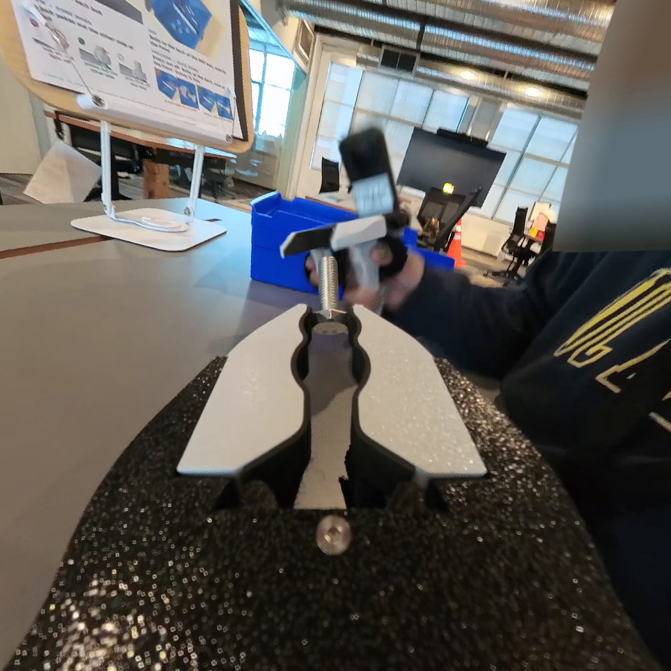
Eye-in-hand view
The surface at (10,236) sits thirty-five centimetres from the camera.
The surface at (23,162) lies at a distance from the surface at (10,236) of about four hundred thirty-four centimetres.
For the surface at (23,162) versus the surface at (226,209), closer to the camera is the surface at (226,209).
The distance separating the surface at (433,385) and the surface at (44,22) is roughly fifty-five centimetres.
The camera is separated from the surface at (85,11) by thirty-four centimetres.
The straight-line distance between the surface at (226,209) and the surface at (100,10) is forty-five centimetres.
Ranking the surface at (433,385) and the surface at (44,22) by depth, the farther comes out as the surface at (44,22).
The estimated depth of the surface at (100,10) from the camera is thirty-five centimetres.
